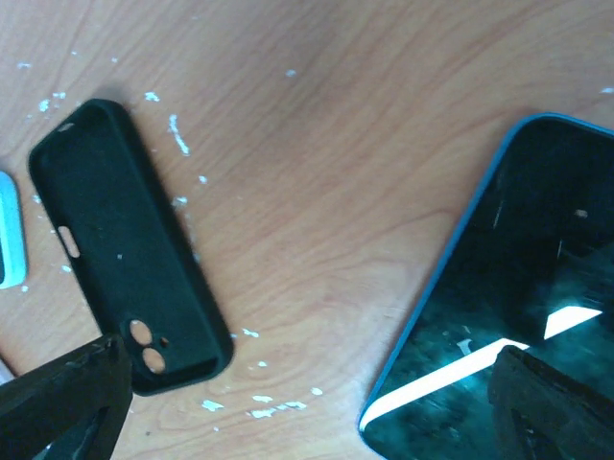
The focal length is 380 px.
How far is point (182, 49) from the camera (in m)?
0.17
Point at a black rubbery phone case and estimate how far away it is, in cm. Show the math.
Pixel: (137, 270)
Opposite edges: (67, 118), (189, 383)
Size in the image = sqrt((189 - 67)^2 + (383 - 118)^2) = 292 px
Physical size ≈ 15.3 cm
Depth = focal length * physical size / size in the image = 380 * 15.3 / 292 = 19.9 cm
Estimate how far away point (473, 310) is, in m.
0.14
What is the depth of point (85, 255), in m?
0.21
